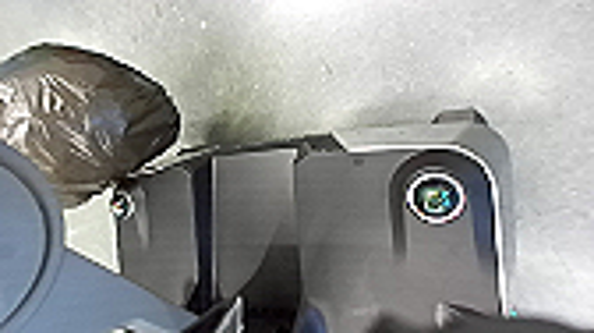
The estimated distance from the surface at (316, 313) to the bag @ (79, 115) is 17.8 inches.
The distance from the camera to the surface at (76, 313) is 9.7 inches.
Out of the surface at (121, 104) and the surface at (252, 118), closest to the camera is the surface at (121, 104).
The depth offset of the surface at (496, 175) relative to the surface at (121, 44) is -24.1 inches.
